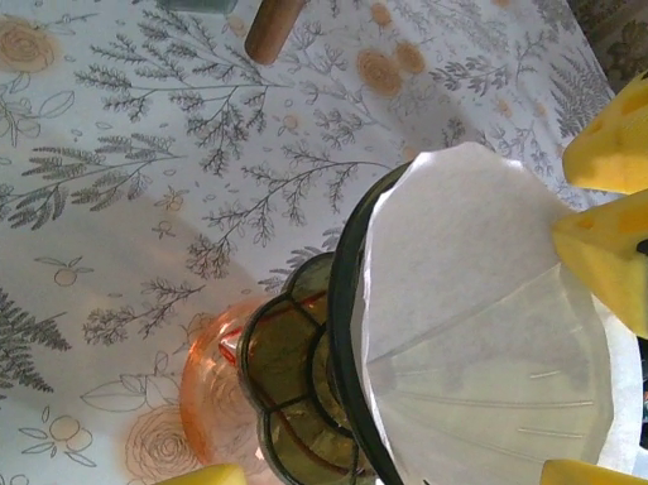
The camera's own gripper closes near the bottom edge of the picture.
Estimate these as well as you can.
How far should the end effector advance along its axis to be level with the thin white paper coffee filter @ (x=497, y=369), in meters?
0.051 m
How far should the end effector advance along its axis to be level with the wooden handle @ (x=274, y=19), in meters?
0.235 m
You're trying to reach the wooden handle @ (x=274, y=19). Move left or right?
left
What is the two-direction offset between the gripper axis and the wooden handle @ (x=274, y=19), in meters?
0.062 m left, then 0.095 m up
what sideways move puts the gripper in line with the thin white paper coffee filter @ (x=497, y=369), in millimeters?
31 mm right
